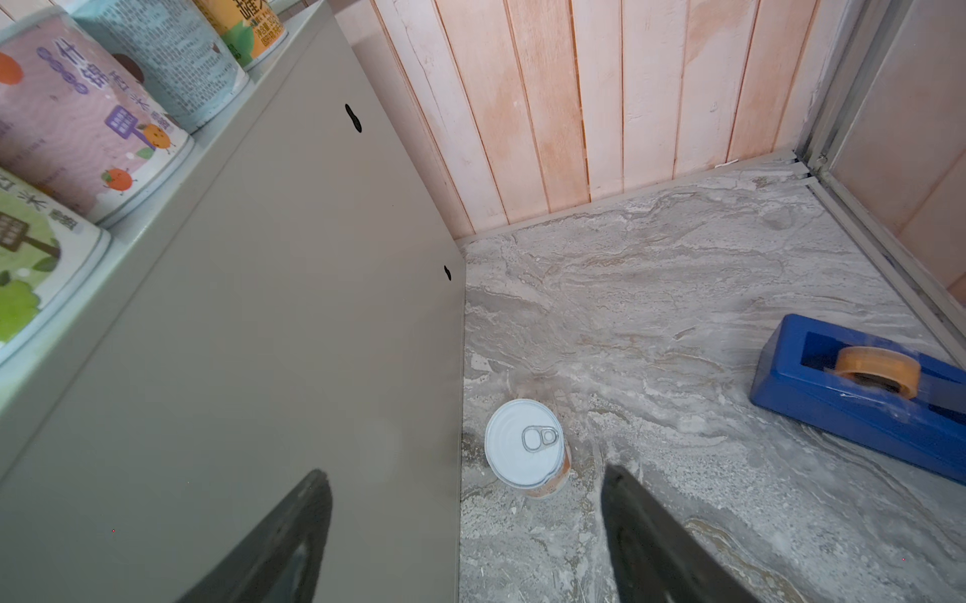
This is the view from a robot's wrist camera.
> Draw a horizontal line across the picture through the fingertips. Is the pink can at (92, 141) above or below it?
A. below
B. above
B
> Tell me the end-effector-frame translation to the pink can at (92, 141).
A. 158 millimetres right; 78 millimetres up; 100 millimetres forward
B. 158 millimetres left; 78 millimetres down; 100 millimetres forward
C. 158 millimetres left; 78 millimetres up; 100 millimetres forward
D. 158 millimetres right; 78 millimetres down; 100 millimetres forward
C
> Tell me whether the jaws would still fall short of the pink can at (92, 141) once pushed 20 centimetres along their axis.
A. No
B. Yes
A
